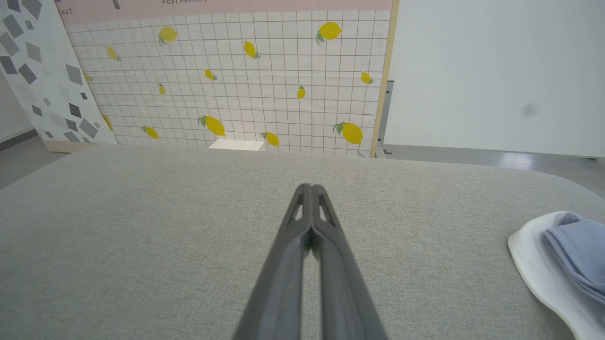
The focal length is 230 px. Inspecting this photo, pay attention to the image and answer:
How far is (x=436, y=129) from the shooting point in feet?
3.432

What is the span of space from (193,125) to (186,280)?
0.953m

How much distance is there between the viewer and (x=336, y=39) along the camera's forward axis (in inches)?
30.52

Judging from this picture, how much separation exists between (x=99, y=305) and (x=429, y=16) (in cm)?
113.5

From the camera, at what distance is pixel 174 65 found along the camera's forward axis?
911mm

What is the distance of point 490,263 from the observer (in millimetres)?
236

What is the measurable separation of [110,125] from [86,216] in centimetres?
108.3

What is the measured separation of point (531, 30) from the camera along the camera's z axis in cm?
79.7

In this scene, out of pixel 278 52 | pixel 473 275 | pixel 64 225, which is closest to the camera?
pixel 473 275

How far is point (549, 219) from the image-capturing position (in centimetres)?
25.2

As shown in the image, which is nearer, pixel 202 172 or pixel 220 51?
pixel 202 172

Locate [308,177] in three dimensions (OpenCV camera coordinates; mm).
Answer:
(9, 13, 380)

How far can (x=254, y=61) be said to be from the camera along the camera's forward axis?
85.6cm

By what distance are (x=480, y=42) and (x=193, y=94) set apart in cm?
113.7

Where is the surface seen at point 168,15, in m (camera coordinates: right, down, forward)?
(-0.482, -0.555, 0.815)

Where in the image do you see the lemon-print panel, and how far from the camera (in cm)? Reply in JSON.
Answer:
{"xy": [236, 71], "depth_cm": 88.5}

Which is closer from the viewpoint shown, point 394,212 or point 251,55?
point 394,212

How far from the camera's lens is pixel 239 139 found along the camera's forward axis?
3.423ft
